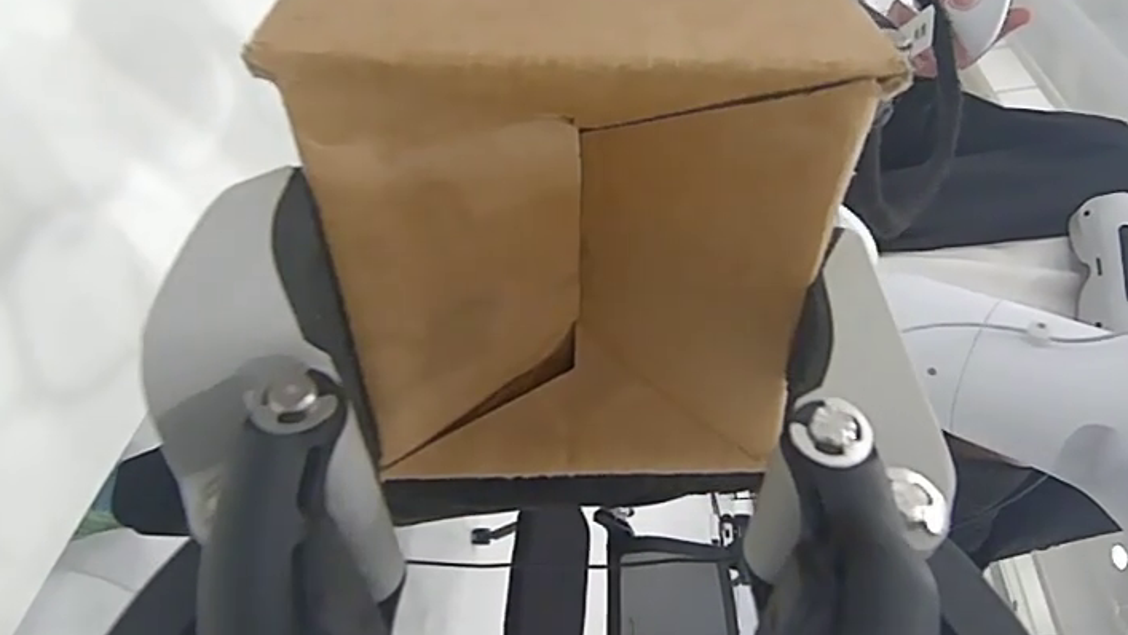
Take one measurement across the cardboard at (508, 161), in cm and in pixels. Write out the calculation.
Real size ≈ 7.1 cm
Opposite edges: (300, 148), (845, 183)
Apparent size = √((845 - 300)² + (183 - 148)²) = 546 px
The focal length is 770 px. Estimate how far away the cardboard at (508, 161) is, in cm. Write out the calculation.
Depth = focal length · real size / apparent size = 770 · 7.1 / 546 = 10.0 cm
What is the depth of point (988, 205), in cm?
77.4
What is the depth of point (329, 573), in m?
0.075
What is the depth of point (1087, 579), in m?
4.450
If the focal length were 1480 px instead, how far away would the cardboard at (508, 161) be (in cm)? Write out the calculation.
Depth = focal length · real size / apparent size = 1480 · 7.1 / 546 = 19.2 cm
